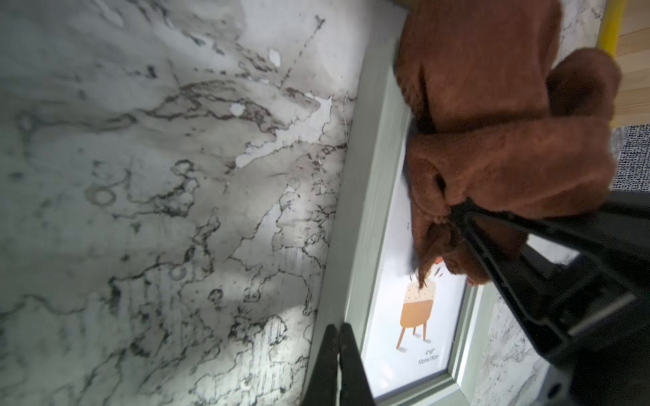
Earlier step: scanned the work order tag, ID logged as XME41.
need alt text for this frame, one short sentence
A gripper holds a bunched-up cloth over a framed picture on a marble-patterned surface.
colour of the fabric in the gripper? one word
Brown
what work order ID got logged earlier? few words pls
Work order ID XME41
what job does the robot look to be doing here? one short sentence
It seems to be wiping a picture frame with a cloth.
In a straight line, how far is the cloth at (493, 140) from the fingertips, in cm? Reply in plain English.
The separation between the fingertips and the cloth at (493, 140) measures 9.1cm.
